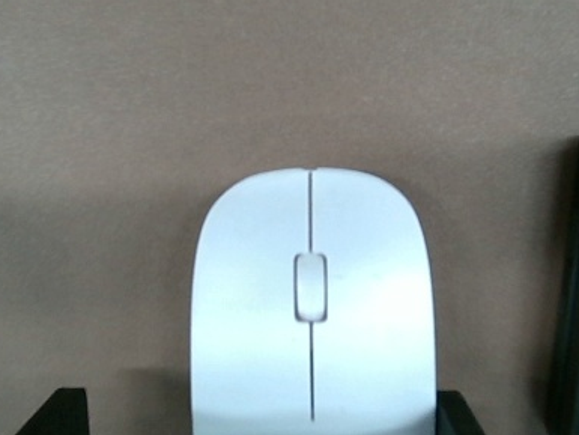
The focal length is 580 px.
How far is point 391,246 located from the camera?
13.1 centimetres

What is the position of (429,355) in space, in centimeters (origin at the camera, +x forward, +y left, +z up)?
(13.2, -3.2, -3.1)

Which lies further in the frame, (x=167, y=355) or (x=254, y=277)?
(x=167, y=355)

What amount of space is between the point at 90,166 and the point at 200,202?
0.099 ft

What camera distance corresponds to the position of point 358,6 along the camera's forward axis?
14.2cm

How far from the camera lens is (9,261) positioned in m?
0.156

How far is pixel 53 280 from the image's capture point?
0.156 meters

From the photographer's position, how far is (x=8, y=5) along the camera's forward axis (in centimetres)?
14.8

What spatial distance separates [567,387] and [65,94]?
14.6 centimetres

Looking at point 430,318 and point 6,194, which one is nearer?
point 430,318

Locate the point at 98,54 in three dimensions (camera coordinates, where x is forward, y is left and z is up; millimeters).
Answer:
(148, 49, 41)

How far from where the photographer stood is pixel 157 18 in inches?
5.75

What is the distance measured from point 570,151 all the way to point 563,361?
2.06 inches

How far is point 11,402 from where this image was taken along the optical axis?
16.1cm

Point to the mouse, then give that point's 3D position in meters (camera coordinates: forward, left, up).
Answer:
[310, 354], at (0.130, -0.005, -0.030)

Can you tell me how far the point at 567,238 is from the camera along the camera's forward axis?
0.476 feet
